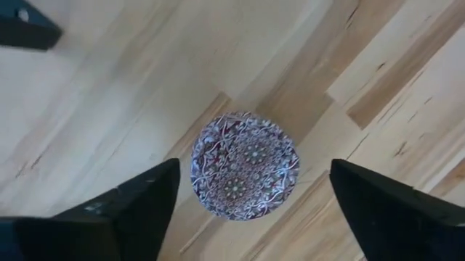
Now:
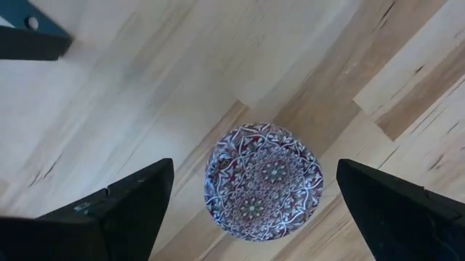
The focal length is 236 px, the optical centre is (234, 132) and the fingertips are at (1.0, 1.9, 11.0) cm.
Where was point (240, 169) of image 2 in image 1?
[223, 151]
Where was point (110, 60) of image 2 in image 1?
[99, 54]
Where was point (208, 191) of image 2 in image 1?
[194, 172]
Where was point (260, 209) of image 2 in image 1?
[243, 189]
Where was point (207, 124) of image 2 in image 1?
[192, 115]
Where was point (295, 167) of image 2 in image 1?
[273, 149]
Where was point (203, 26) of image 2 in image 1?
[188, 23]
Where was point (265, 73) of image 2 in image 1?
[246, 67]
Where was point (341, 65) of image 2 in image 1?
[314, 61]
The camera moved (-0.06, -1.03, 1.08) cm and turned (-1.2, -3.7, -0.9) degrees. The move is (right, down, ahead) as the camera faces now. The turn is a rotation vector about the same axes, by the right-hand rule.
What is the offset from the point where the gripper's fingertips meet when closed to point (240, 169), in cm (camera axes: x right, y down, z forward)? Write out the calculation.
In image 1: (223, 151)
Lens distortion: small
With the camera's turn undone = (223, 151) rotated by (1.2, 3.7, 0.9) degrees = (238, 146)
Disparity in y = 146 - 169 = -23 px
Pixels from centre = 146 - 132 = 14 px
Depth = (focal length * move down - pixels from centre * move ahead) / disparity = (236 * (-1.03) - 14 * 1.08) / (-23) = (-243.08 - 15.12) / (-23) = -258.2 / (-23) = 11.2 cm
Right of the camera = (x - centre x) * depth / focal length = (240 - 234) * 11.2 / 236 = 0.3 cm
Down from the camera = (y - centre y) * depth / focal length = (169 - 132) * 11.2 / 236 = 1.8 cm
From the fingertips = (right, down, depth) - fingertips = (0.3, 1.8, 11.2) - (1.0, 1.9, 11.0) = (-0.7, -0.1, 0.2) cm
Between the fingers? yes
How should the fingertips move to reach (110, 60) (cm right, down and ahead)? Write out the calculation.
In image 1: (99, 54)
Lens distortion: small
With the camera's turn undone = (99, 54) rotated by (1.2, 3.7, 0.9) degrees = (119, 49)
Disparity in y = 49 - 60 = -11 px
Pixels from centre = 49 - 132 = -83 px
Depth = (focal length * move down - pixels from centre * move ahead) / disparity = (236 * (-1.03) - (-83) * 1.08) / (-11) = (-243.08 - (-89.64)) / (-11) = -153.44 / (-11) = 13.9 cm
Right of the camera = (x - centre x) * depth / focal length = (110 - 234) * 13.9 / 236 = -7.3 cm
Down from the camera = (y - centre y) * depth / focal length = (60 - 132) * 13.9 / 236 = -4.2 cm
From the fingertips = (right, down, depth) - fingertips = (-7.3, -4.2, 13.9) - (1.0, 1.9, 11.0) = (-8.3, -6.1, 2.9) cm
Between the fingers? no
